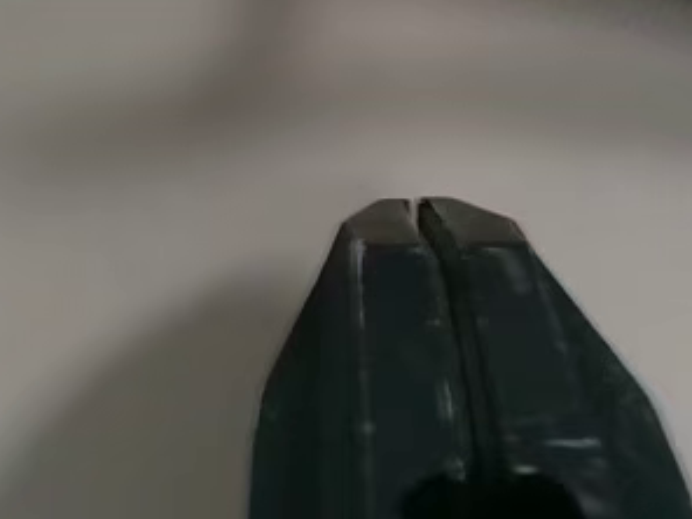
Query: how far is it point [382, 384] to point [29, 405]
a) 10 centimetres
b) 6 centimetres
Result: b
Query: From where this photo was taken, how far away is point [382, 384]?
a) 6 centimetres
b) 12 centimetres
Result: a
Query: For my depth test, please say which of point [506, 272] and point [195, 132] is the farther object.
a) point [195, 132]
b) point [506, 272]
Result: a
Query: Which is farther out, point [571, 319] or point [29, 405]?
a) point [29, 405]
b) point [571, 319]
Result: a
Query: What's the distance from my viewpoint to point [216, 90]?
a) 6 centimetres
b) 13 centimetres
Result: b
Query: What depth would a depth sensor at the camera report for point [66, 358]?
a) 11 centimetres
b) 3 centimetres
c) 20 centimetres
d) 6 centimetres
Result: a
